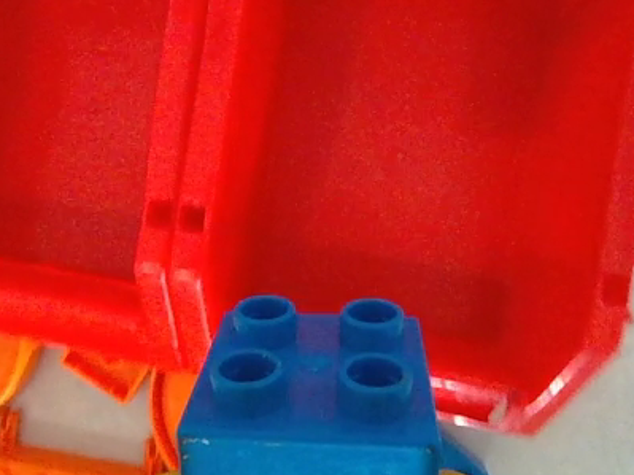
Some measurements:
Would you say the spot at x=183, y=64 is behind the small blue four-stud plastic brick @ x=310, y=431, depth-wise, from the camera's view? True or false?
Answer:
True
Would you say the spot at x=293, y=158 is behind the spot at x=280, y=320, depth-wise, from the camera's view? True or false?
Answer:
True
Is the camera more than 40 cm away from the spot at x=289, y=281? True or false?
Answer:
False
